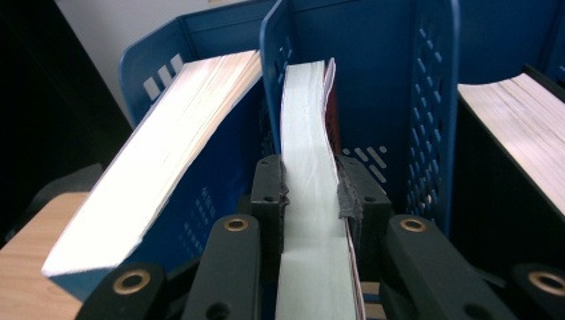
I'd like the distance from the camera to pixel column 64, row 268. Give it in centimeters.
8.4 cm
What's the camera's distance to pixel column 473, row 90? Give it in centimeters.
17.0 cm
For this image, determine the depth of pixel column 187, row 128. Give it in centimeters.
13.6 cm
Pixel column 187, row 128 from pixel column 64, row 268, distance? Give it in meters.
0.072 m
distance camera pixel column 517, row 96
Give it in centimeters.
15.6 cm
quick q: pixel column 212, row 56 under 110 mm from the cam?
no
